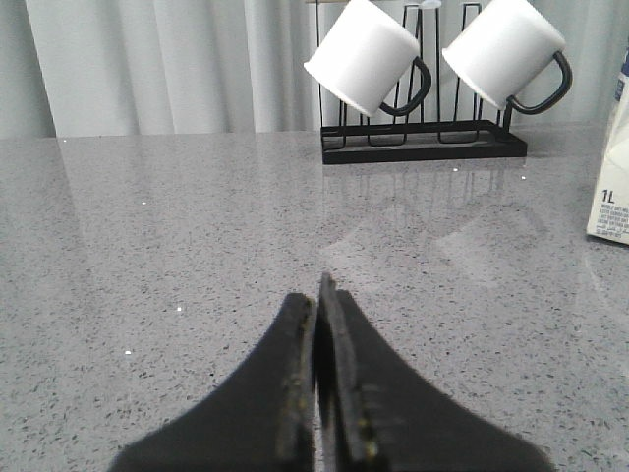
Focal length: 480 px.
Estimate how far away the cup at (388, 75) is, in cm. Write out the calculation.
Real span ≈ 12.4 cm
Edge pixels: (329, 31), (422, 100)
Span in pixels = √((422 − 329)² + (100 − 31)²) = 116 px
Distance = focal length × real span ÷ span in pixels = 480 × 12.4 ÷ 116 = 51.3 cm
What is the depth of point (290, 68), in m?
0.675
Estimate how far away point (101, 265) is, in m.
0.346
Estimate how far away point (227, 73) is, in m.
0.679
